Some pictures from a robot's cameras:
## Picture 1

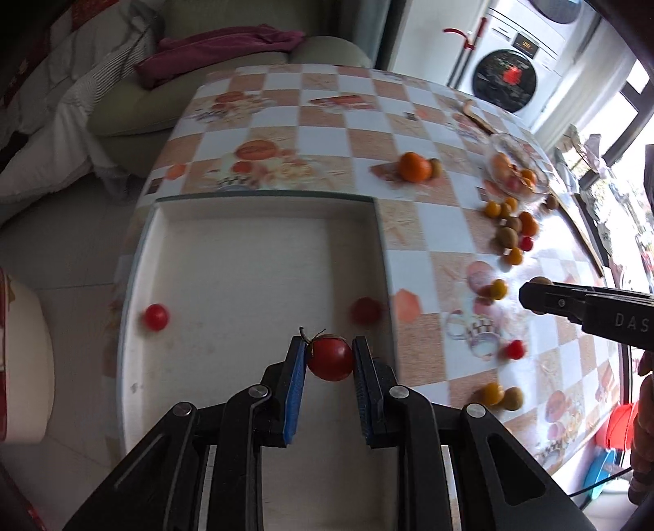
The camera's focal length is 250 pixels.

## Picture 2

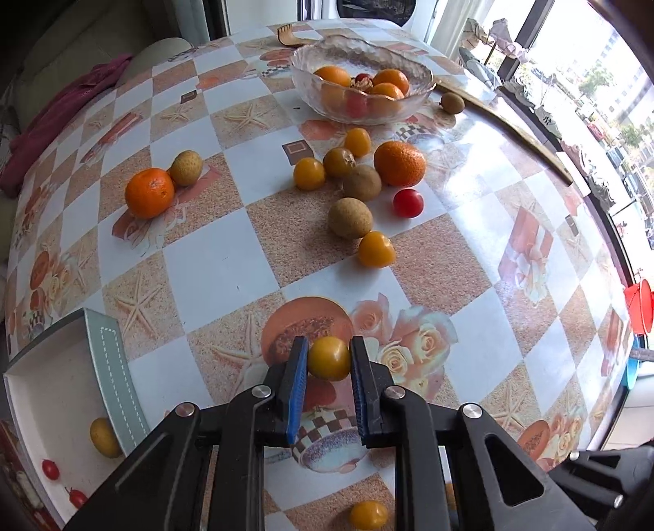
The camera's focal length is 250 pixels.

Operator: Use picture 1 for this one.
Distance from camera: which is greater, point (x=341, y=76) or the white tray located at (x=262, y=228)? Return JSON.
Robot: {"value": "point (x=341, y=76)"}
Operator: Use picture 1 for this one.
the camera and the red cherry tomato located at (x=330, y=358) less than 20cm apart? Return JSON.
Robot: {"value": true}
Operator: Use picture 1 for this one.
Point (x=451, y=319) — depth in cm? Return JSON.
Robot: {"value_cm": 21.8}
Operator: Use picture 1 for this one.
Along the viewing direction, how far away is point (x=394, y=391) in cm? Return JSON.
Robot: {"value_cm": 7.8}
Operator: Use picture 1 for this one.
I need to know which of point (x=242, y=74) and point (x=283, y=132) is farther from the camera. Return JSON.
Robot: {"value": "point (x=242, y=74)"}
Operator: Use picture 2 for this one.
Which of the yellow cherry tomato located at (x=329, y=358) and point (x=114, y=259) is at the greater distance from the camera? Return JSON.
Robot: {"value": "point (x=114, y=259)"}
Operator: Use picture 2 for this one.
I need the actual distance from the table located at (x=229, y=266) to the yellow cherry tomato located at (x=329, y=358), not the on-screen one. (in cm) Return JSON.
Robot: {"value_cm": 8.4}
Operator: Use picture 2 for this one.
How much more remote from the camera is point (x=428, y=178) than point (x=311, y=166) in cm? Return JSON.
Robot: {"value_cm": 2.6}
